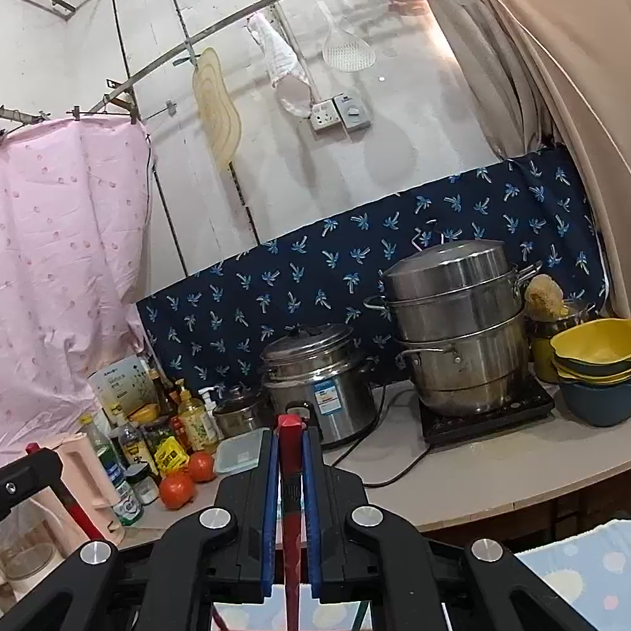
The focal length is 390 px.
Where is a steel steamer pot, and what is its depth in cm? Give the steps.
Pixel: (315, 370)
Endpoints: (274, 407), (367, 364)
Size in the image = sqrt((367 - 274)**2 + (407 - 364)**2) = 102 px
Physical size ~ 23.7 cm
Depth = focal length * physical size / size in the image = 390 * 23.7 / 102 = 90.6 cm
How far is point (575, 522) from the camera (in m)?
0.58
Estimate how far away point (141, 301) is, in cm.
124.2
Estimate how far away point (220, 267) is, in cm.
113.2
